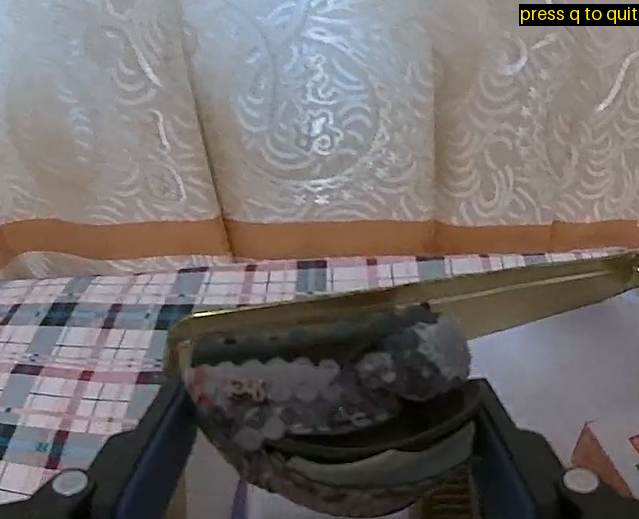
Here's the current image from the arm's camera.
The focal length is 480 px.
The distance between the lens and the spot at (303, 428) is 9.2 cm.
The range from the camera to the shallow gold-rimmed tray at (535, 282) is 25.0 cm.
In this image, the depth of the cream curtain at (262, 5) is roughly 24.6 cm.
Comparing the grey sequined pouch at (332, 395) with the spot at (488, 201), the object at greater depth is the spot at (488, 201).
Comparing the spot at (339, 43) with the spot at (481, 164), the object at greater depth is the spot at (481, 164).
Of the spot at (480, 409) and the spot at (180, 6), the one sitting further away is the spot at (180, 6).
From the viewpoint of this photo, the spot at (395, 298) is 23.2 cm away.
